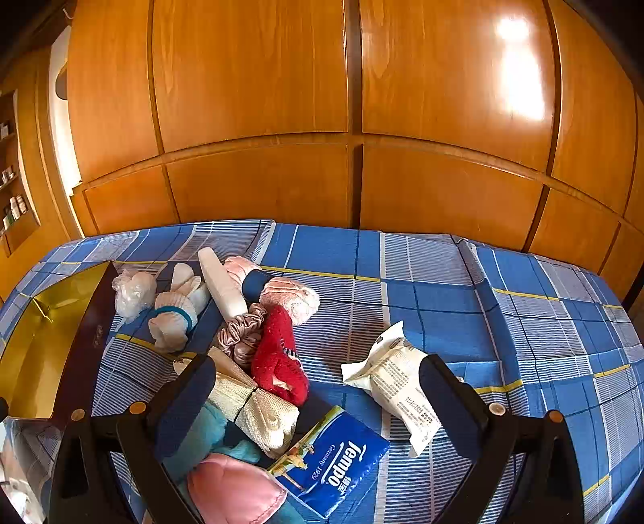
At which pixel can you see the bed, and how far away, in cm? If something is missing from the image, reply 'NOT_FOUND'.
(443,290), 29.4cm
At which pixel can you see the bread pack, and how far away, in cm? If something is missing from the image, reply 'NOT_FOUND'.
NOT_FOUND
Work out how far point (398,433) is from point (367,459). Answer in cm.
Best guess: 4.8cm.
